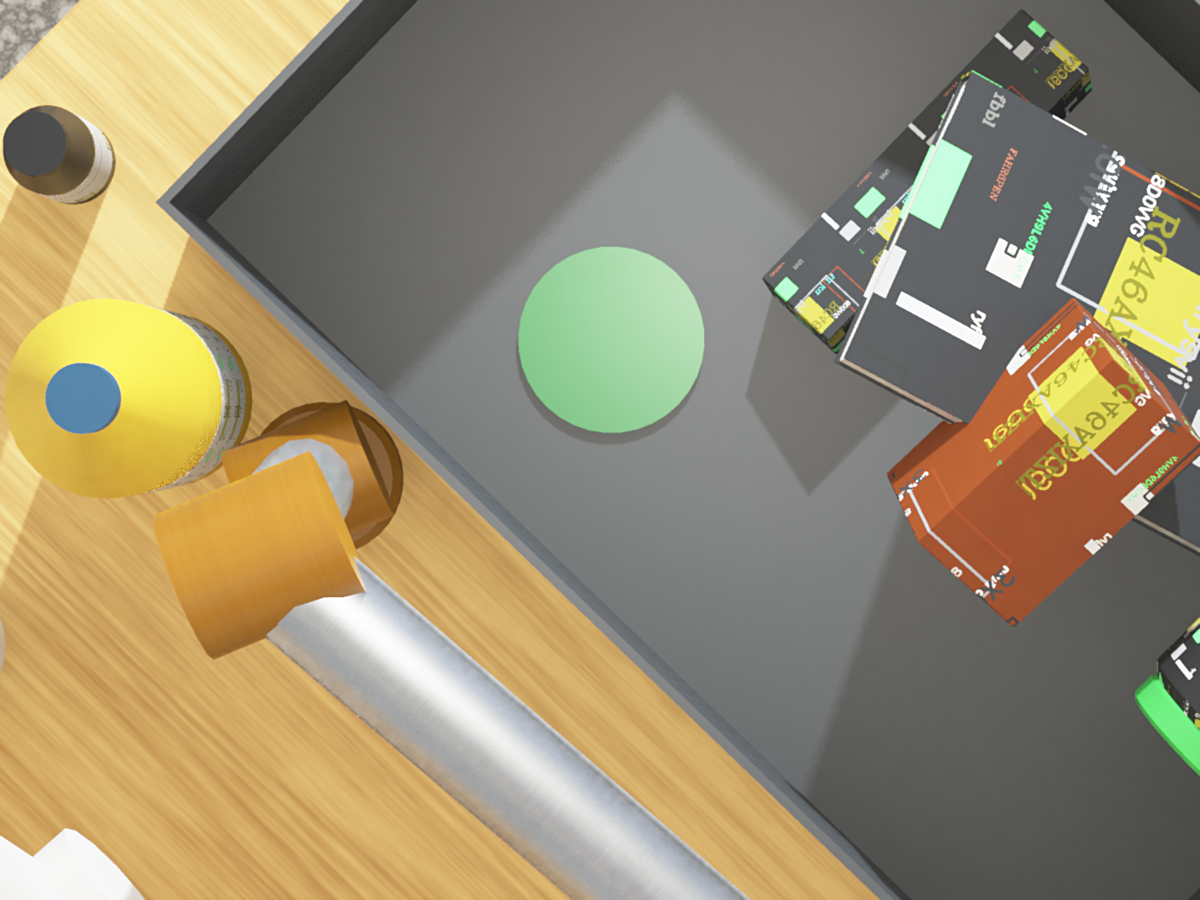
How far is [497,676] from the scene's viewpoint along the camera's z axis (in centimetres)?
188.5

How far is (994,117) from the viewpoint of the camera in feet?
5.740

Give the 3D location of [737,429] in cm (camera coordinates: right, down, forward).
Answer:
(6.9, -1.0, 188.1)

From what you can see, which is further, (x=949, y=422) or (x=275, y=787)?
(x=275, y=787)

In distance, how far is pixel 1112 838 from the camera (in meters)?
1.884

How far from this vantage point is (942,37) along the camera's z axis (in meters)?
1.880

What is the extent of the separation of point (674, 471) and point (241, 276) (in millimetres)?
277

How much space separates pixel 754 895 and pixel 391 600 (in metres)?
0.533

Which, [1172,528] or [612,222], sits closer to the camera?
[1172,528]

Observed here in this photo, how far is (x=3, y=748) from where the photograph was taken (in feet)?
6.184

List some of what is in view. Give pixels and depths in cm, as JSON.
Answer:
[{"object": "bottle", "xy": [58, 155], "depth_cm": 174.9}, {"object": "box", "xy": [1045, 464], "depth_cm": 168.4}]

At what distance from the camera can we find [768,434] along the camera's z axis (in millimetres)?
1881

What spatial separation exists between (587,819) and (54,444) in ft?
1.103

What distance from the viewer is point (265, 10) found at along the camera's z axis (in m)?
1.881

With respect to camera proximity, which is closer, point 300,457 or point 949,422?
point 300,457

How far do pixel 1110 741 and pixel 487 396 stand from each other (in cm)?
35.7

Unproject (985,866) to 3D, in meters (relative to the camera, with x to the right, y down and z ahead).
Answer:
(0.194, 0.209, 1.884)

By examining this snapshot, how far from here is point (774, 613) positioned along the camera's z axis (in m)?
1.882
